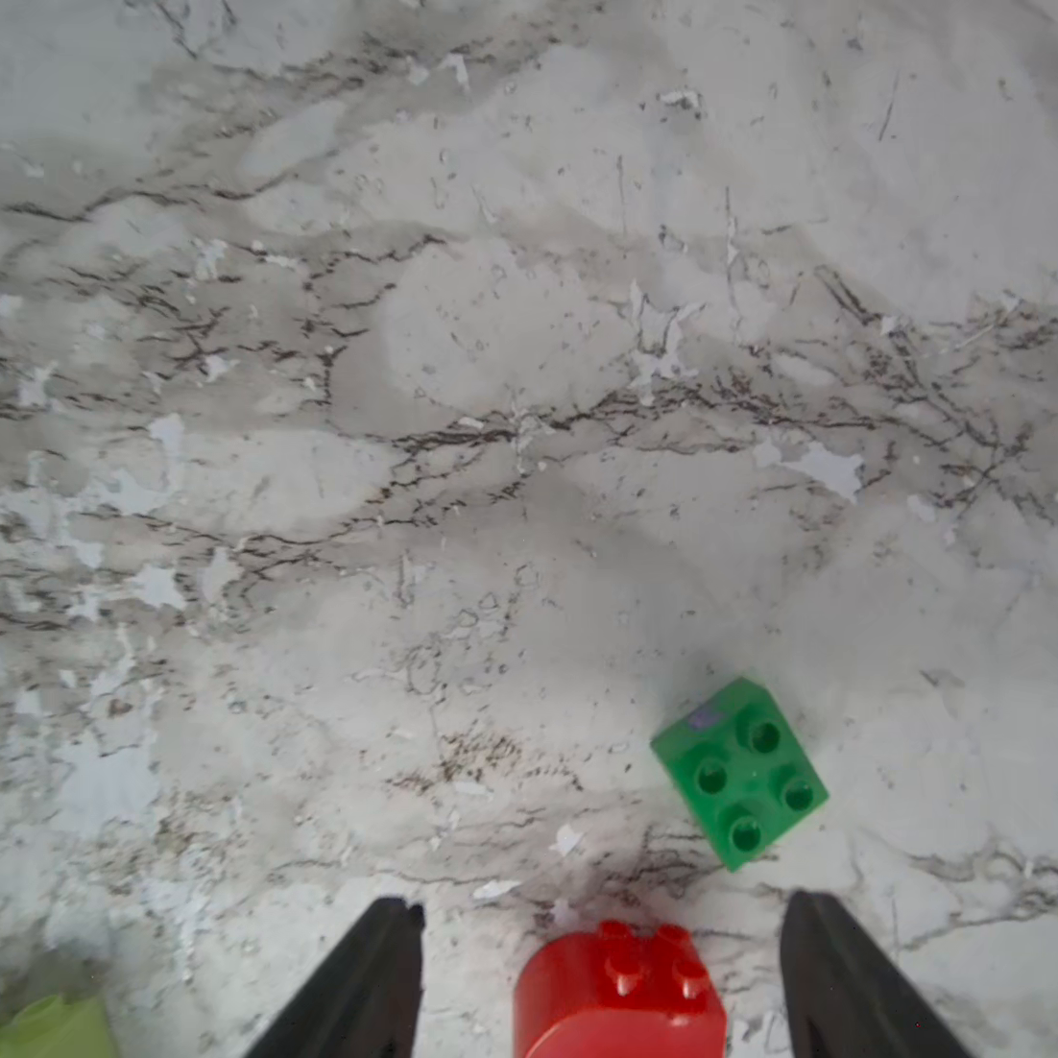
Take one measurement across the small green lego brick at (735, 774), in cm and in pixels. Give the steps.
Physical size ≈ 3.1 cm
Endpoints: (688, 804), (795, 738)
Size in pixels = sqrt((795 - 688)^2 + (804 - 738)^2) = 126 px
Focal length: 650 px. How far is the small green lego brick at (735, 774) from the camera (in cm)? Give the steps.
Depth = focal length * physical size / size in pixels = 650 * 3.1 / 126 = 16.0 cm
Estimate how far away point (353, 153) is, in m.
0.169
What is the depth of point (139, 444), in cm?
16.2
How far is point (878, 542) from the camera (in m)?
0.188
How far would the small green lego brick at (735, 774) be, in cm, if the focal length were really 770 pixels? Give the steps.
Depth = focal length * physical size / size in pixels = 770 * 3.1 / 126 = 18.9 cm
